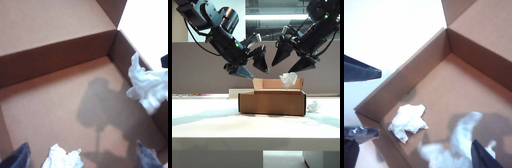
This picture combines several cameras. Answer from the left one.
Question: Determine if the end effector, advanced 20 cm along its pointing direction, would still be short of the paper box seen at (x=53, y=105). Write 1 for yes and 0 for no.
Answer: 0

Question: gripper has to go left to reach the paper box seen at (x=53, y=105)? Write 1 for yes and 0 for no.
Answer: 1

